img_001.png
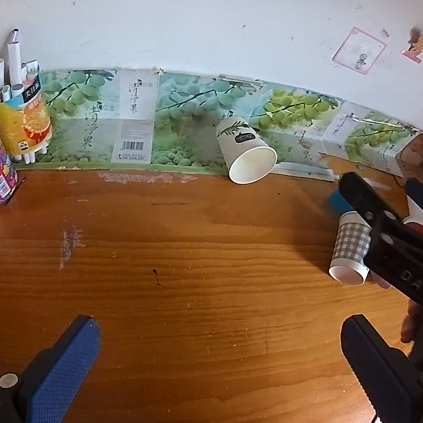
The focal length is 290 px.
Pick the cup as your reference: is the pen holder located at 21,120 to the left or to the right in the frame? left
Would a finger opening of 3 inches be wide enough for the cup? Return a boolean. true
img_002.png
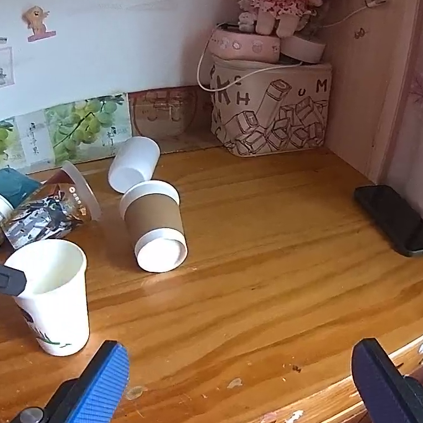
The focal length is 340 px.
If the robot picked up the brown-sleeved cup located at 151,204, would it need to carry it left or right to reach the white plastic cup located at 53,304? left
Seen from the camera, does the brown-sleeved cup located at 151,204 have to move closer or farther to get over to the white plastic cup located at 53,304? closer
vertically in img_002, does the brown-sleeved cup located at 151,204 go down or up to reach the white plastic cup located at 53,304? down
